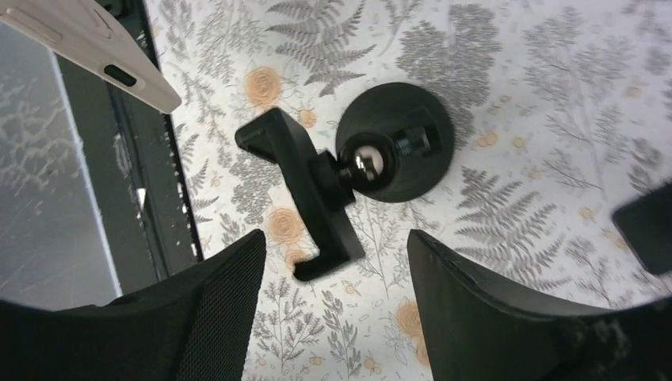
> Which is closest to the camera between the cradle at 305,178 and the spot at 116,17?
The cradle at 305,178
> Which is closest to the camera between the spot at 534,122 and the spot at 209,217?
The spot at 534,122
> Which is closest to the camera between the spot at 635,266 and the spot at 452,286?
The spot at 452,286
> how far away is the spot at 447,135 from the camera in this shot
Roughly 0.315 metres
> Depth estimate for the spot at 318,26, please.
Roughly 0.330 metres
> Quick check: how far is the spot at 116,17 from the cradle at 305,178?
Roughly 0.378 metres
